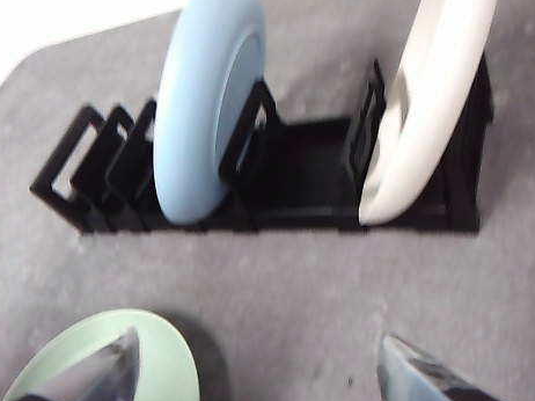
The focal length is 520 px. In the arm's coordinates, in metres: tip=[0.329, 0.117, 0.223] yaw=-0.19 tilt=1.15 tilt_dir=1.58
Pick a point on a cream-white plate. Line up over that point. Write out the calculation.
Cream-white plate: pixel (435, 86)
Spot straight below the gripper: below the picture
Gap right in the picture ≈ 0.070 m
Gap up in the picture ≈ 0.147 m
Picture right, in the arm's axes = (cos(yaw), sin(yaw)) = (cos(-0.19), sin(-0.19)) = (0.982, -0.189)
Picture up, in the arm's axes = (-sin(yaw), cos(yaw)) = (0.189, 0.982)
Move = gap right * picture right + gap up * picture up = 0.070 * (0.982, -0.189) + 0.147 * (0.189, 0.982) = (0.097, 0.131) m
New position = tip + move = (0.329, 0.117) + (0.097, 0.131) = (0.426, 0.248) m
Length of the move = sqrt(0.097^2 + 0.131^2) = 0.163 m
Lined up before the move (within 0.02 m)? 0.163 >= 0.02, so no
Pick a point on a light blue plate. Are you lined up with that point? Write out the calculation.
Light blue plate: pixel (210, 95)
Spot straight below the gripper: below the picture
Gap right in the picture ≈ -0.055 m
Gap up in the picture ≈ 0.225 m
Picture right, in the arm's axes = (cos(yaw), sin(yaw)) = (cos(-0.19), sin(-0.19)) = (0.982, -0.189)
Picture up, in the arm's axes = (-sin(yaw), cos(yaw)) = (0.189, 0.982)
Move = gap right * picture right + gap up * picture up = -0.055 * (0.982, -0.189) + 0.225 * (0.189, 0.982) = (-0.011, 0.231) m
New position = tip + move = (0.329, 0.117) + (-0.011, 0.231) = (0.318, 0.348) m
Length of the move = sqrt((-0.011)^2 + 0.231^2) = 0.231 m
Lined up (within 0.02 m)? 0.231 >= 0.02, so no
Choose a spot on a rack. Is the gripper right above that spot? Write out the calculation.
Rack: pixel (309, 189)
Spot straight below the gripper: below the picture
Gap right in the picture ≈ -0.031 m
Gap up in the picture ≈ 0.264 m
Picture right, in the arm's axes = (cos(yaw), sin(yaw)) = (cos(-0.19), sin(-0.19)) = (0.982, -0.189)
Picture up, in the arm's axes = (-sin(yaw), cos(yaw)) = (0.189, 0.982)
Move = gap right * picture right + gap up * picture up = -0.031 * (0.982, -0.189) + 0.264 * (0.189, 0.982) = (0.019, 0.265) m
New position = tip + move = (0.329, 0.117) + (0.019, 0.265) = (0.348, 0.382) m
Length of the move = sqrt(0.019^2 + 0.265^2) = 0.266 m
Lined up (within 0.02 m)? 0.266 >= 0.02, so no
